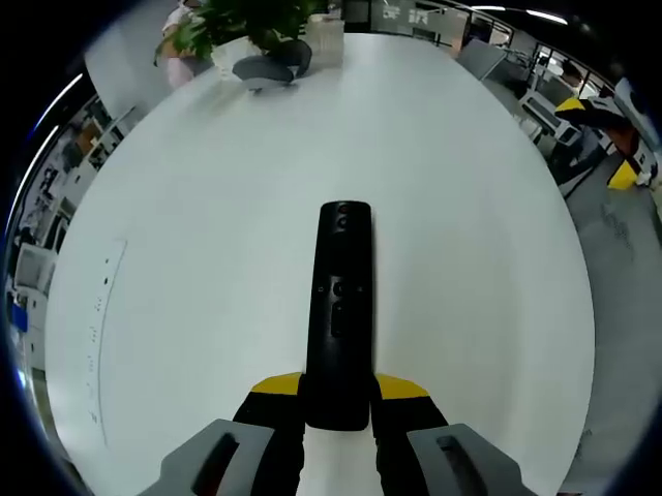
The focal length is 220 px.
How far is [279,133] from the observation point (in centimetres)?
21.4

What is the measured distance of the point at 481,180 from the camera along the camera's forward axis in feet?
0.595

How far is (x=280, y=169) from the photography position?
7.43 inches

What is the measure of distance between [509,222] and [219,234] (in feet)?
0.871

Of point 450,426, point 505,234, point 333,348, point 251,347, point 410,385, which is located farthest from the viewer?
point 505,234

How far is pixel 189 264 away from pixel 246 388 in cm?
11.3

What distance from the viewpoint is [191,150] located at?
0.730 feet

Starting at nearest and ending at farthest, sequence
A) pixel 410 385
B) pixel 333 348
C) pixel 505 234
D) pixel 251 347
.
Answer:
pixel 410 385 < pixel 333 348 < pixel 251 347 < pixel 505 234

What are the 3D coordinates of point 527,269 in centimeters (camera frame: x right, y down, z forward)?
(16.5, 0.3, 14.4)

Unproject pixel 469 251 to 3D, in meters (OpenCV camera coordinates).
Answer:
(0.100, -0.011, 0.152)

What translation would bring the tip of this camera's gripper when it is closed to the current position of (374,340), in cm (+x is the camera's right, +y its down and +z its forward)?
(2.3, -0.4, 0.7)

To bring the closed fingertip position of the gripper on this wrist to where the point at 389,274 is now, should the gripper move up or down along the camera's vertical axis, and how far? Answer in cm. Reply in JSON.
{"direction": "up", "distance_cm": 4.5}

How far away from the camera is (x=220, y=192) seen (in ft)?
0.601

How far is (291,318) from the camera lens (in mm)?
138

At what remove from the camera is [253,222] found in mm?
167

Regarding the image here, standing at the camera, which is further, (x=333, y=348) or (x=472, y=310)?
(x=472, y=310)

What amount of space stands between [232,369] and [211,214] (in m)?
0.137

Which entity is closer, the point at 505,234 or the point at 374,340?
the point at 374,340

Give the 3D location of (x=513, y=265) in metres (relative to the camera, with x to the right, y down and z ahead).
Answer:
(0.147, -0.001, 0.146)

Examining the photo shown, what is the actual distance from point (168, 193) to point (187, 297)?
0.496 ft

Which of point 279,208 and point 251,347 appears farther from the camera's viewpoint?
point 279,208

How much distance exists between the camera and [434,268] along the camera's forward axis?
147 mm

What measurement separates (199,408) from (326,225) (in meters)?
0.167

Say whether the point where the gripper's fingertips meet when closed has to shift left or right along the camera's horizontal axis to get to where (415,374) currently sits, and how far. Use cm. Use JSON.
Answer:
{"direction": "right", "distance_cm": 4.9}

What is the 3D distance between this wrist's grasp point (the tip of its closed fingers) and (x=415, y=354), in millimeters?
49

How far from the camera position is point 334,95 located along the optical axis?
25.2 centimetres

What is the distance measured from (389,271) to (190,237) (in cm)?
17.6
